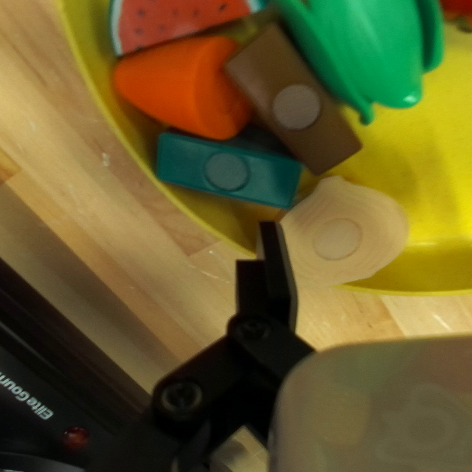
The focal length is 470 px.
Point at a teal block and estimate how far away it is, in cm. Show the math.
Pixel: (257, 177)
Opposite edges: (158, 150), (298, 179)
Size in the image = √((298 - 158)² + (179 - 150)²) = 143 px
Real size ≈ 5.1 cm
Distance = focal length × real size / size in the image = 470 × 5.1 / 143 = 16.8 cm
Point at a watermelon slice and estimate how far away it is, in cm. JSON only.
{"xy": [171, 21], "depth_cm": 14.4}
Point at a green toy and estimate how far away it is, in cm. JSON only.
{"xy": [380, 52], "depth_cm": 13.7}
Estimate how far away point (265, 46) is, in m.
0.141
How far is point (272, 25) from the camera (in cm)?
13.8
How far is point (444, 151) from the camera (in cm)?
18.4
